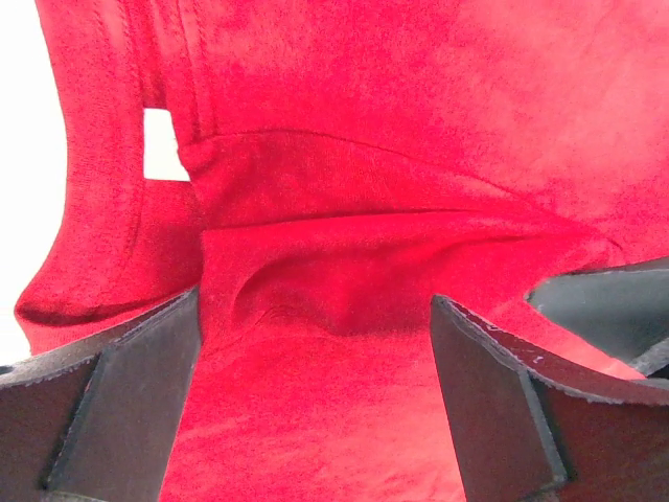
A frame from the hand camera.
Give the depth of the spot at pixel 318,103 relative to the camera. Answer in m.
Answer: ~0.163 m.
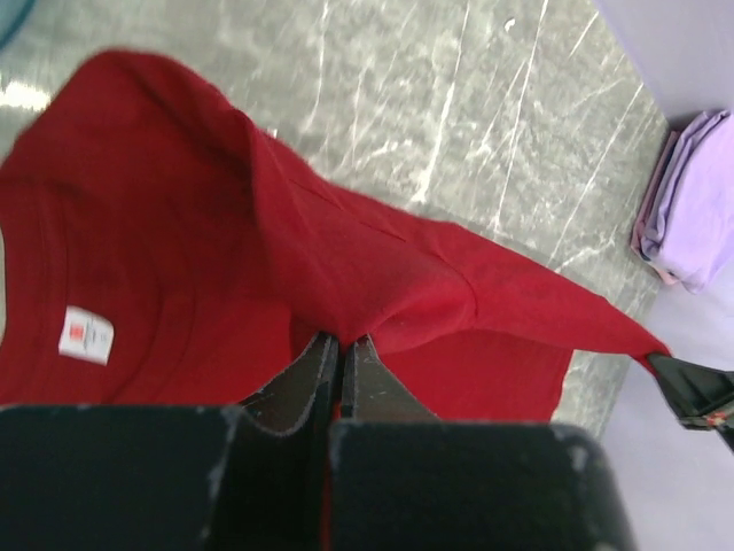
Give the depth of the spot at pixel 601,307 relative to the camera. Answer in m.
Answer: ~0.436 m.
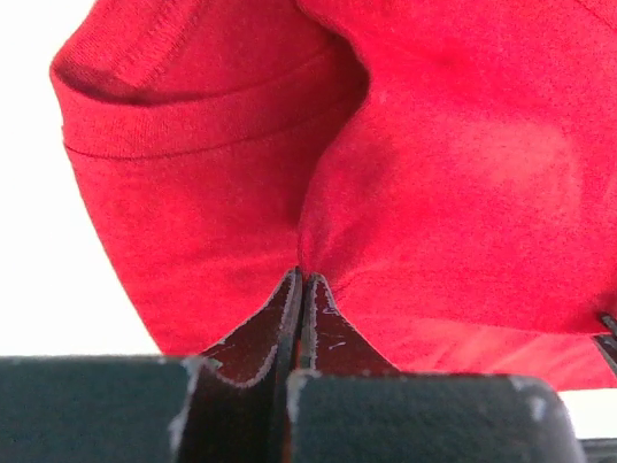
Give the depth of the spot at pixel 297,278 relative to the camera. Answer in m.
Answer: ~0.137 m.
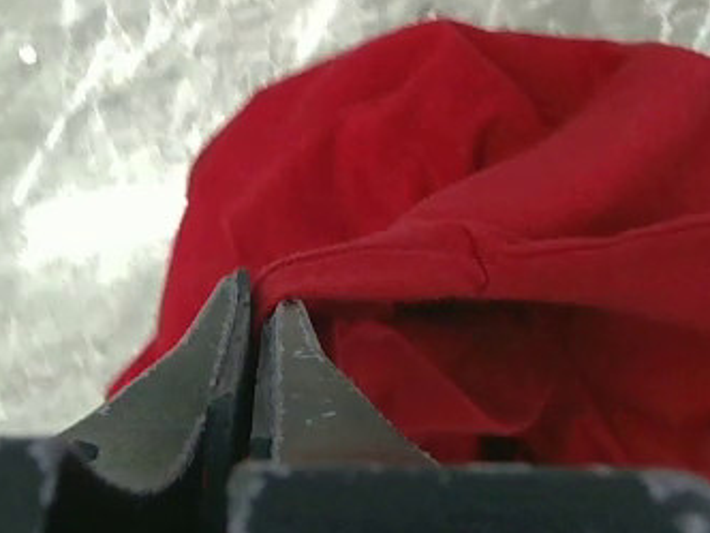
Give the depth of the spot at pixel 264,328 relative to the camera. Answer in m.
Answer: ~0.124 m.
